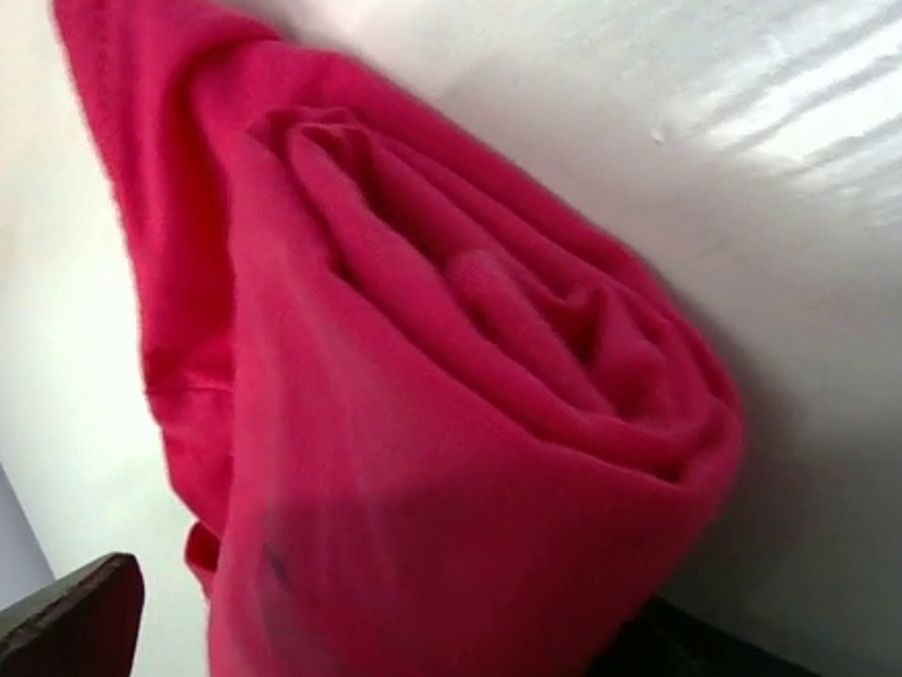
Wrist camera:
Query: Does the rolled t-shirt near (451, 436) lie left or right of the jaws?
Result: Right
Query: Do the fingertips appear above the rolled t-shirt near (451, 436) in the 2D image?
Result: No
